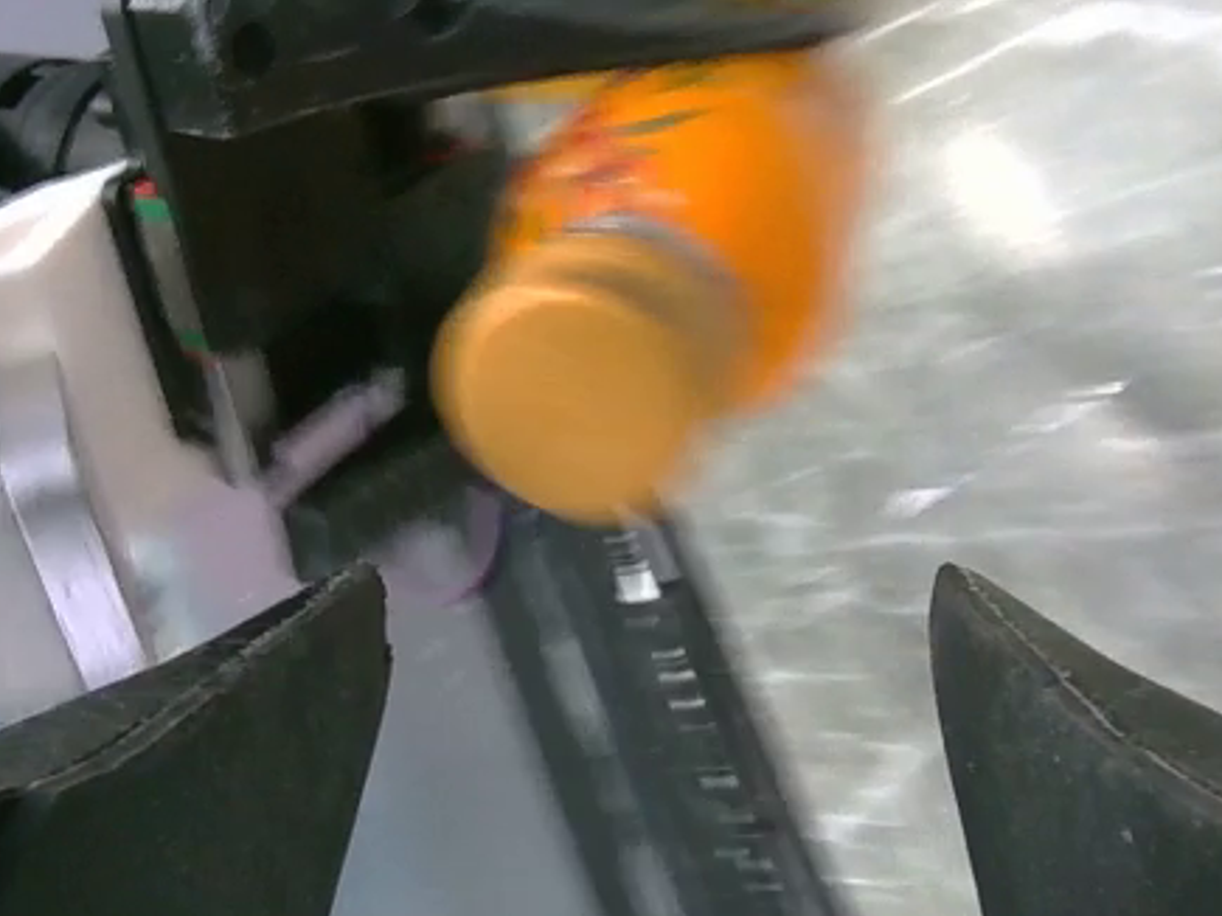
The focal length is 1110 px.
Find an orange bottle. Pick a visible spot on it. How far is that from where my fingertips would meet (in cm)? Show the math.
Where the fingertips would meet: at (655, 594), depth: about 14.9 cm
Orange bottle: at (658, 293), depth: about 16.2 cm
Ahead = object depth - fingertip depth = 16.2 - 14.9 = 1.3 cm
Right of the fingertips: about 0.0 cm
Down from the fingertips: about -4.2 cm
Straight-line distance = sqrt(ahead^2 + right^2 + down^2) = sqrt(1.3^2 + 0.0^2 + (-4.2)^2) = 4.4 cm
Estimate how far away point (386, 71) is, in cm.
18.4
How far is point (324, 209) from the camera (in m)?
0.199
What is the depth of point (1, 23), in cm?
69.6
